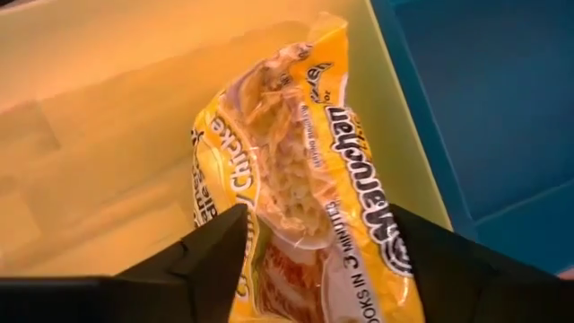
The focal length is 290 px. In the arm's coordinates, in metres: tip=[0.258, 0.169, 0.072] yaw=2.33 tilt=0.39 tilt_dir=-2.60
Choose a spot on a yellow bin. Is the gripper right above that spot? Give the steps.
Yellow bin: pixel (107, 134)
Going straight down, the gripper lands at: (316, 215)
Gap right in the image ≈ -0.121 m
Gap up in the image ≈ 0.042 m
Image right, in the arm's axes = (cos(yaw), sin(yaw)) = (cos(2.33), sin(2.33)) = (-0.688, 0.725)
Image up, in the arm's axes = (-sin(yaw), cos(yaw)) = (-0.725, -0.688)
Move = gap right × image right + gap up × image up = -0.121 × (-0.688, 0.725) + 0.042 × (-0.725, -0.688) = (0.053, -0.117) m
Target = tip + move = (0.258, 0.169) + (0.053, -0.117) = (0.311, 0.052) m
Distance to move = √(0.053² + (-0.117)²) = 0.128 m
Lined up (within 0.02 m)? 0.128 ≥ 0.02, so no
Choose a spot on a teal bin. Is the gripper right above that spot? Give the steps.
Teal bin: pixel (483, 90)
Going straight down, the gripper lands at: (316, 215)
Gap right in the image ≈ 0.139 m
Gap up in the image ≈ 0.075 m
Image right, in the arm's axes = (cos(yaw), sin(yaw)) = (cos(2.33), sin(2.33)) = (-0.688, 0.725)
Image up, in the arm's axes = (-sin(yaw), cos(yaw)) = (-0.725, -0.688)
Move = gap right × image right + gap up × image up = 0.139 × (-0.688, 0.725) + 0.075 × (-0.725, -0.688) = (-0.150, 0.049) m
Target = tip + move = (0.258, 0.169) + (-0.150, 0.049) = (0.108, 0.218) m
Distance to move = √((-0.150)² + 0.049²) = 0.158 m
Lined up (within 0.02 m)? 0.158 ≥ 0.02, so no
